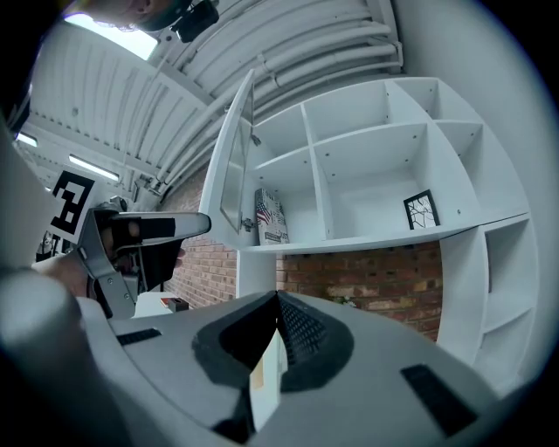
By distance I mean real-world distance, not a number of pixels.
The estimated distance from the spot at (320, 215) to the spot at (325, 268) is 33.7cm.
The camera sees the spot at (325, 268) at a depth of 55.5cm.
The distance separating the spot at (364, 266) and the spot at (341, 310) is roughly 51.9cm.
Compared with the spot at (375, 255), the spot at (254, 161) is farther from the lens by 10.7cm.
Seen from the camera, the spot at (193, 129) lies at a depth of 106.2cm.
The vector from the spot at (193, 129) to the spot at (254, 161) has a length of 116.7cm.
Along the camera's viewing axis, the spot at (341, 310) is 7.3cm out.
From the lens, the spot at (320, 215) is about 32.1cm away.
